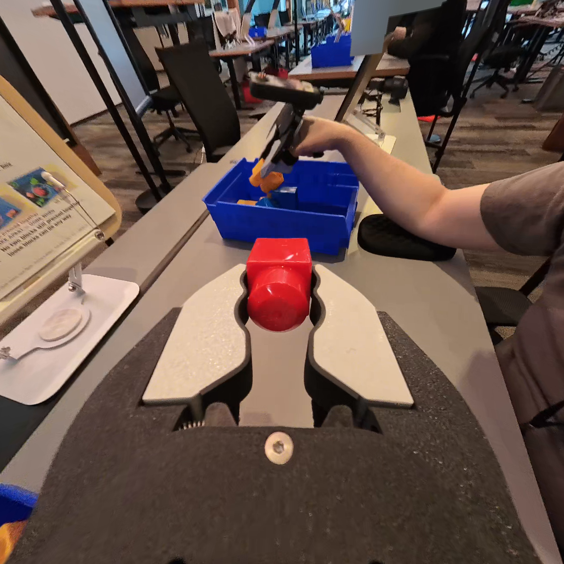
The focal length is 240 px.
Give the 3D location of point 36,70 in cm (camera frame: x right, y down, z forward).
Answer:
(-346.8, -298.7, 333.9)

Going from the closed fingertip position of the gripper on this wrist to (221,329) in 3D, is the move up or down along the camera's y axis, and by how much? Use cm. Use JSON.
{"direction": "down", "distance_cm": 2.5}

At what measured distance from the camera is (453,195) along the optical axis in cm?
42.2

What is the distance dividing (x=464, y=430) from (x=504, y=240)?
440mm

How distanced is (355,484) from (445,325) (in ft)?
1.318

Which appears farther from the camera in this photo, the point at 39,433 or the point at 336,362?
the point at 39,433

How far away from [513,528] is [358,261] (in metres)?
0.447

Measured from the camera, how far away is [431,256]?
454 mm

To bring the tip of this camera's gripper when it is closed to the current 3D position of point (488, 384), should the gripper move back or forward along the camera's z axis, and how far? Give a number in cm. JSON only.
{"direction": "forward", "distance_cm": 16.2}

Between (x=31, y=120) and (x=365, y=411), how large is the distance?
48.3 centimetres

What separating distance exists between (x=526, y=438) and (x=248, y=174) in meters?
0.702

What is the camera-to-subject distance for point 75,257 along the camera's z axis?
315 mm

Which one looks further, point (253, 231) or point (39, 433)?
point (253, 231)

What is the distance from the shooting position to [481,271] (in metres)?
1.347

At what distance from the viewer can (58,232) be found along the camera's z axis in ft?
1.026

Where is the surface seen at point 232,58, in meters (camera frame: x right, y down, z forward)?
(-0.702, -3.184, 3.377)

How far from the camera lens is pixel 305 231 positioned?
1.491ft

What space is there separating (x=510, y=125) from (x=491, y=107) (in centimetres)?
67.4

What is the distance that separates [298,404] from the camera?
0.306 meters

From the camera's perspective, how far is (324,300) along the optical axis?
0.325 ft

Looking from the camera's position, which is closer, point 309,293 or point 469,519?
point 469,519

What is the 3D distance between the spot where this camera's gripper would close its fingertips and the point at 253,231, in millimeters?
371

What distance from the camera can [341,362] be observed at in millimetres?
73

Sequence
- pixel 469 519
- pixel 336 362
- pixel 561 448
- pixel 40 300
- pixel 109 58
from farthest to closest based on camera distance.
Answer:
pixel 40 300, pixel 109 58, pixel 561 448, pixel 336 362, pixel 469 519

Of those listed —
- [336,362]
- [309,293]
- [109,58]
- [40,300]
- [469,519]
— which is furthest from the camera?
[40,300]

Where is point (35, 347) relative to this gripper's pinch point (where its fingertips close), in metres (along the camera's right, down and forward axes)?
(-0.392, 0.112, 0.232)

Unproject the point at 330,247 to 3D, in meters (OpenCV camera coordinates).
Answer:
(0.096, -0.069, 0.469)
